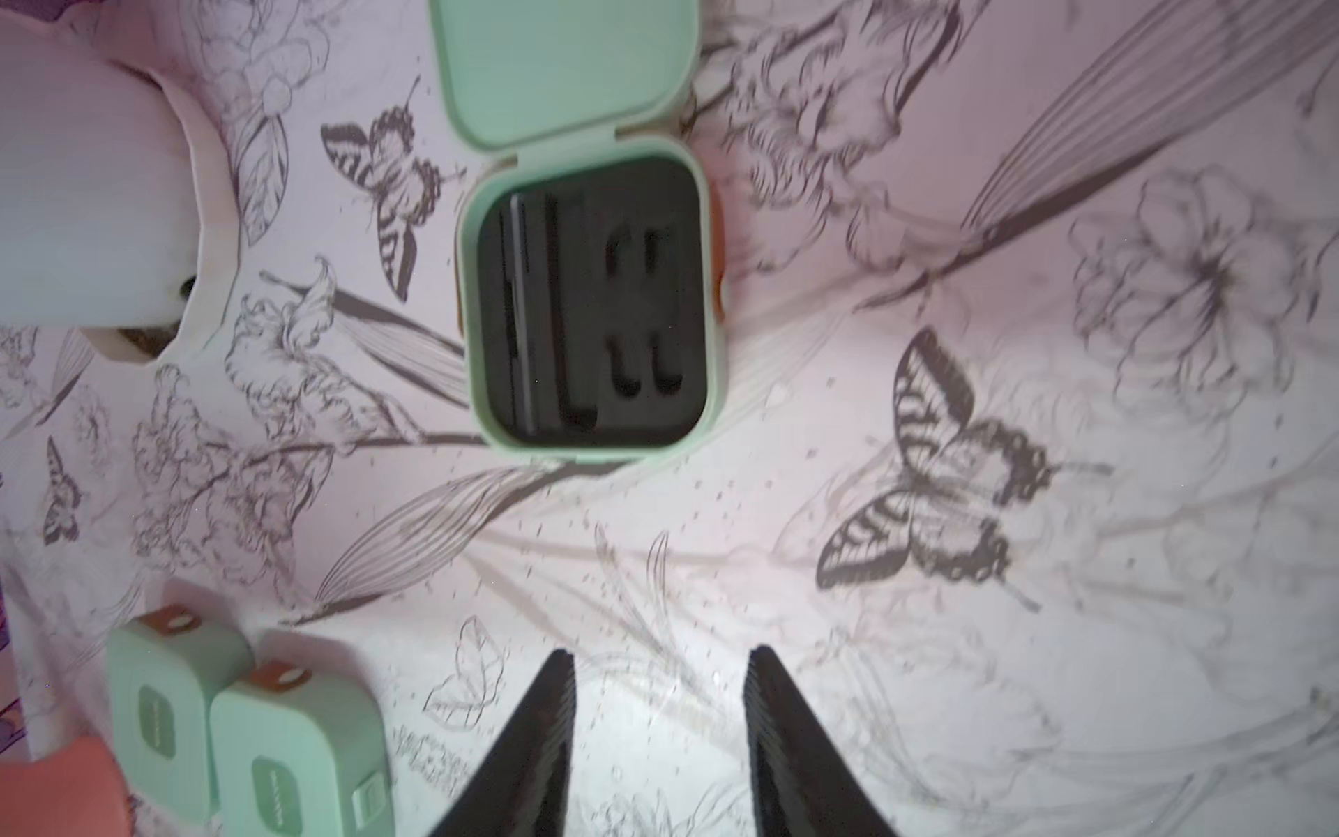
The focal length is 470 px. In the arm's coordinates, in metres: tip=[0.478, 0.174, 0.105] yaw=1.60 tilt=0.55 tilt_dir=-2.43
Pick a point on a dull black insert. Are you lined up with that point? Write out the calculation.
Dull black insert: at (593, 277)
Going straight down, the gripper lands at: (748, 540)
Gap right in the image ≈ -0.058 m
Gap up in the image ≈ 0.094 m
Image right, in the arm's axes = (cos(yaw), sin(yaw)) = (cos(1.60), sin(1.60)) = (-0.029, 1.000)
Image up, in the arm's axes = (-sin(yaw), cos(yaw)) = (-1.000, -0.029)
Move = gap right × image right + gap up × image up = -0.058 × (-0.029, 1.000) + 0.094 × (-1.000, -0.029) = (-0.092, -0.061) m
New position = tip + move = (0.478, 0.174) + (-0.092, -0.061) = (0.386, 0.113) m
Length of the move = √((-0.092)² + (-0.061)²) = 0.110 m
Lined up (within 0.02 m)? 0.110 ≥ 0.02, so no
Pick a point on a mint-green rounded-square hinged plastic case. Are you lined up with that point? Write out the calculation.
Mint-green rounded-square hinged plastic case: at (560, 74)
Going straight down, the gripper lands at: (748, 540)
Gap right in the image ≈ -0.071 m
Gap up in the image ≈ 0.167 m
Image right, in the arm's axes = (cos(yaw), sin(yaw)) = (cos(1.60), sin(1.60)) = (-0.029, 1.000)
Image up, in the arm's axes = (-sin(yaw), cos(yaw)) = (-1.000, -0.029)
Move = gap right × image right + gap up × image up = -0.071 × (-0.029, 1.000) + 0.167 × (-1.000, -0.029) = (-0.165, -0.076) m
New position = tip + move = (0.478, 0.174) + (-0.165, -0.076) = (0.313, 0.098) m
Length of the move = √((-0.165)² + (-0.076)²) = 0.182 m
Lined up (within 0.02 m)? 0.182 ≥ 0.02, so no
